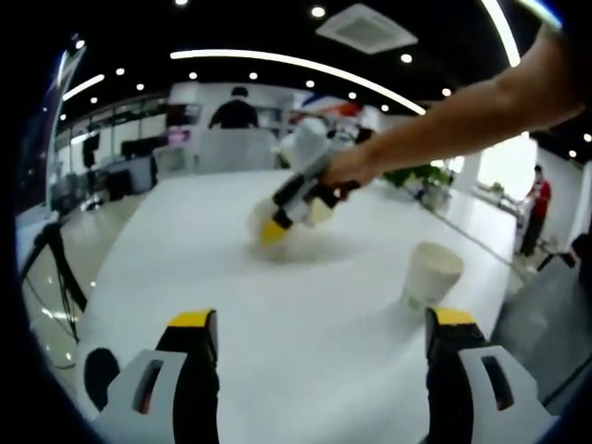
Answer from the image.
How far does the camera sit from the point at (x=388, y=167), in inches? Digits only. 11.4
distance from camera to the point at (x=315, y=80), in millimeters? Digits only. 4581
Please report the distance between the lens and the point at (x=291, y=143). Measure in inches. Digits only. 10.4
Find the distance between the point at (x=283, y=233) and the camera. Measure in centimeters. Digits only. 31.0
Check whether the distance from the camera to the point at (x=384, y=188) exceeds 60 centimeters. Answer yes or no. Yes
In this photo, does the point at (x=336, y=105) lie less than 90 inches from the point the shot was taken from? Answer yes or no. No
